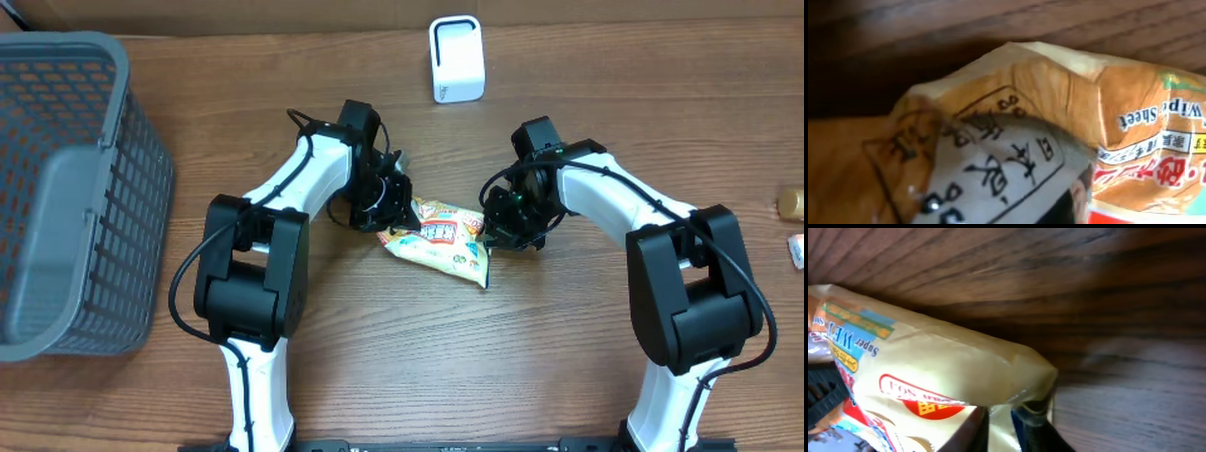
lens-to-spot at column 950, row 223 distance (inches): 2.0
the packet near column 1175, row 135 depth from viewpoint (inches): 4.0
direct distance the packet near column 1175, row 135–the spot at column 919, row 66 (inches): 3.1
the spot at column 1126, row 95 distance to camera (inches): 3.6
